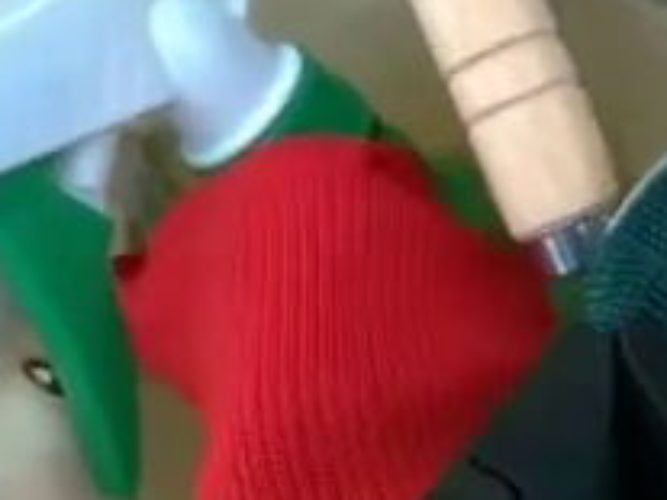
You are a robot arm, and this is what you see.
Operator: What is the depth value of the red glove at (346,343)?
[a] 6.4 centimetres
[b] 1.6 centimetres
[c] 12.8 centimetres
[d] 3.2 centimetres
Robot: c
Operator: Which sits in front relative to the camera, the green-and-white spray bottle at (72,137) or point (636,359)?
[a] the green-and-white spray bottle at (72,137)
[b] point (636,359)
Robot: b
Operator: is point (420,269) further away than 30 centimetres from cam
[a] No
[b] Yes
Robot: a
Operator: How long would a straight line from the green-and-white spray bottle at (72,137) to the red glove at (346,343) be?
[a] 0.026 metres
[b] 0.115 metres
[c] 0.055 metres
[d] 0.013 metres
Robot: c
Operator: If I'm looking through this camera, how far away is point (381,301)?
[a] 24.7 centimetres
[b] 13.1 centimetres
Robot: b
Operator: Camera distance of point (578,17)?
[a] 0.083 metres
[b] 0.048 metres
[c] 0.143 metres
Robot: c
